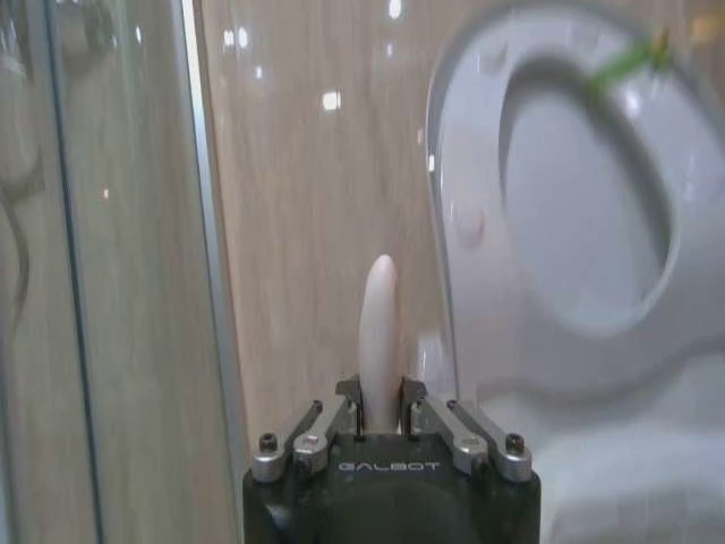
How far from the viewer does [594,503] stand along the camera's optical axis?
0.427 metres

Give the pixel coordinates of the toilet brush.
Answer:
(377, 336)

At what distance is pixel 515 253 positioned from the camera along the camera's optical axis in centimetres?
45.3

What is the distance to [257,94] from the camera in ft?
2.728

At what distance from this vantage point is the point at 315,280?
32.19 inches

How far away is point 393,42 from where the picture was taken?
0.823m

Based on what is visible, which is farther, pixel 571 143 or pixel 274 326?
pixel 274 326

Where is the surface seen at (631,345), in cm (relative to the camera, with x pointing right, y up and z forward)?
(33.3, -6.2, 44.8)

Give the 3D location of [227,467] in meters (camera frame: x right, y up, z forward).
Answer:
(-0.295, -0.309, 0.800)

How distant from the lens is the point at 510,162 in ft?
1.761

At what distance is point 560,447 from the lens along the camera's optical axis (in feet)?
1.557

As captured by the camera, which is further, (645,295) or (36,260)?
(36,260)

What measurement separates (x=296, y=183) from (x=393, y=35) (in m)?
0.332

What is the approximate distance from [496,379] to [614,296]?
196mm

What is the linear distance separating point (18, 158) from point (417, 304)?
94.0 cm

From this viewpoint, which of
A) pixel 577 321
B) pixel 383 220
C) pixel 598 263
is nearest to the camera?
pixel 577 321

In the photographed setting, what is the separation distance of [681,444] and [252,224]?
2.576ft

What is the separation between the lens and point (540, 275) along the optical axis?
1.681ft
